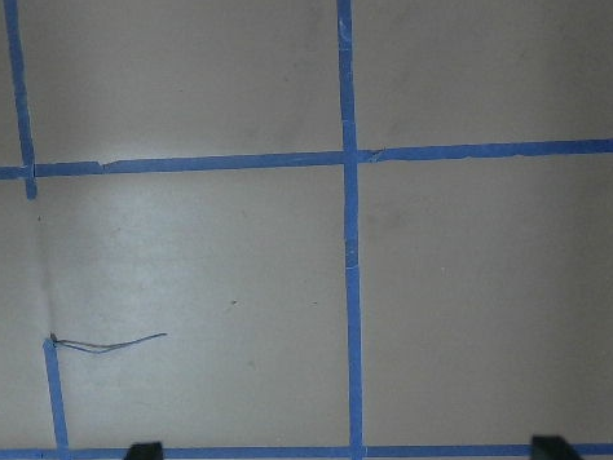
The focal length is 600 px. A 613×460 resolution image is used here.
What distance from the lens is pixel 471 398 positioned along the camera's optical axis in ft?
1.568

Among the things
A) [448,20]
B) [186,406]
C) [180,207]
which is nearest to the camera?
[448,20]

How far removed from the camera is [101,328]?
0.481m

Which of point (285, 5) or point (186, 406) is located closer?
point (285, 5)

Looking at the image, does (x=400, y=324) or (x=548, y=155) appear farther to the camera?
(x=400, y=324)

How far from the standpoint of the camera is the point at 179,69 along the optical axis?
44.1cm

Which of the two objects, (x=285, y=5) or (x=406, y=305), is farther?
(x=406, y=305)

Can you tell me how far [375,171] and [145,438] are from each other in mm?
291

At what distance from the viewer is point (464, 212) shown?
1.477ft

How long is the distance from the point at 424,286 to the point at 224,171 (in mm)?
177

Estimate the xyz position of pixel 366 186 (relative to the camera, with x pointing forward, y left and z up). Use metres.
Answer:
(0.450, -0.045, 0.033)

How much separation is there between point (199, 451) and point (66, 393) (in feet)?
0.395

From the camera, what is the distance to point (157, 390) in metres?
0.489

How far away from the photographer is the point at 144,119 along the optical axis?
449 millimetres

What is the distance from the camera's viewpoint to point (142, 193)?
45.9cm

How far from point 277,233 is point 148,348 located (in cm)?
14.3

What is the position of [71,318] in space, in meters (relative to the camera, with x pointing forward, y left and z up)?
(0.481, 0.189, -0.071)

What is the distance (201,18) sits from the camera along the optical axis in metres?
0.433

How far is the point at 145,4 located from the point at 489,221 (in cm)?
30.0

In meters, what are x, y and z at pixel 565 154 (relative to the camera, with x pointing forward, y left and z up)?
(0.439, -0.190, 0.055)

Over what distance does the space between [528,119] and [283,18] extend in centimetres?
19.2

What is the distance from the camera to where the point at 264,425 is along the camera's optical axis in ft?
1.609

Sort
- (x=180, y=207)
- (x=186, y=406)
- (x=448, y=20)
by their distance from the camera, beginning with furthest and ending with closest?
1. (x=186, y=406)
2. (x=180, y=207)
3. (x=448, y=20)
